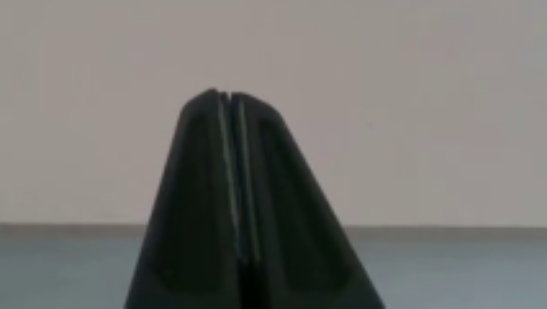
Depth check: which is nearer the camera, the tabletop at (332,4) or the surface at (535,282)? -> Going with the surface at (535,282).
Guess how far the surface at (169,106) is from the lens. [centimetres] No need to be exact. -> Maybe 40 cm.
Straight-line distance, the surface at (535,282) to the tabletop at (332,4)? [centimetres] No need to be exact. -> 25 cm
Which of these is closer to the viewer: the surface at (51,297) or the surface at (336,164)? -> The closer one is the surface at (336,164).
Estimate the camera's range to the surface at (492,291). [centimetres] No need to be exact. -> 43 cm.
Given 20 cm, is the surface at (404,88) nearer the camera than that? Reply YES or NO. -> NO
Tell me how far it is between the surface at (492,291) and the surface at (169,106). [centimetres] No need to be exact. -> It's about 25 cm.
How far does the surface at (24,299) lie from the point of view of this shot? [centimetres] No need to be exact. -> Roughly 44 cm.
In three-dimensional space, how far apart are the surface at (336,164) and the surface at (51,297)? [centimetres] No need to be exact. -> Estimated: 24 cm.
